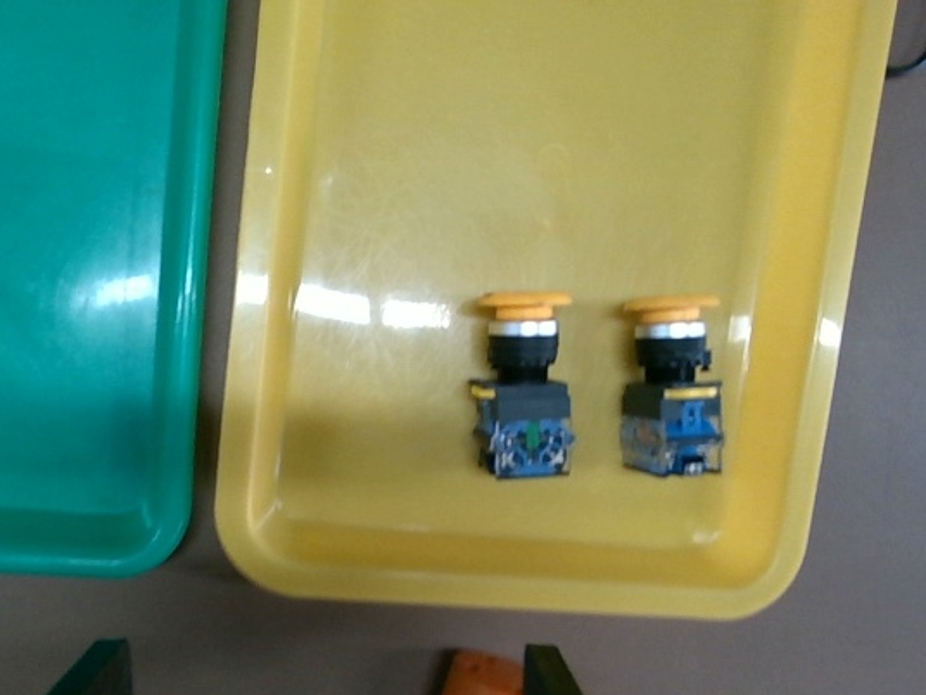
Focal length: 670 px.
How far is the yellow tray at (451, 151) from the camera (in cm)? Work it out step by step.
Physical size ~ 26.3 cm
Edges: (238, 279), (842, 312)
Size in pixels = sqrt((842 - 238)**2 + (312 - 279)**2) = 605 px
Depth = focal length * physical size / size in pixels = 670 * 26.3 / 605 = 29.1 cm
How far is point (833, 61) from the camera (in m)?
0.292
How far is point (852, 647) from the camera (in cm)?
34.5
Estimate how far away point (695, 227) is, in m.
0.312
